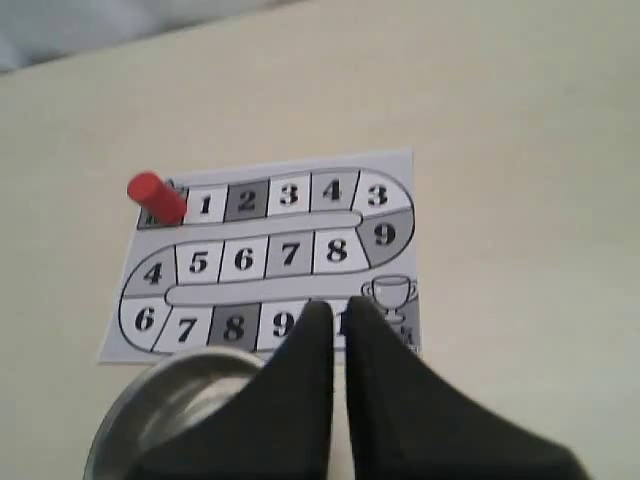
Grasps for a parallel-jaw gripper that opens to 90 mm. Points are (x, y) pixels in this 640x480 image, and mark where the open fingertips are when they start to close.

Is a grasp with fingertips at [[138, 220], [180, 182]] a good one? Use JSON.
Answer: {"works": true}

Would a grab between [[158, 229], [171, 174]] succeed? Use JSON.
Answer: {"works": true}

